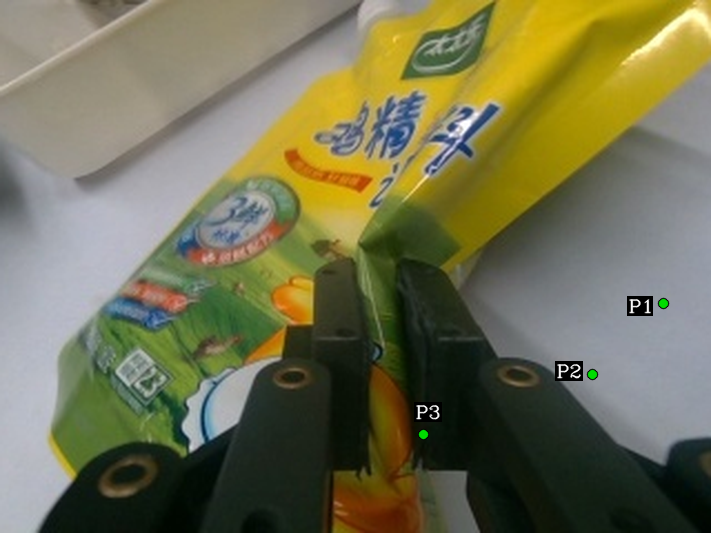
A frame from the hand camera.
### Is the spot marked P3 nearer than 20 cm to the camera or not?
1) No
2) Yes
2) Yes

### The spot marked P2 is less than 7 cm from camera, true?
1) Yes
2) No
2) No

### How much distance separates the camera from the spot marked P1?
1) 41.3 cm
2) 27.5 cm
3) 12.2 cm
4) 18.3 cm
3) 12.2 cm

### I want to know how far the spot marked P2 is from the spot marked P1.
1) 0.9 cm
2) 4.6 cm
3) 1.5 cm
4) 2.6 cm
4) 2.6 cm

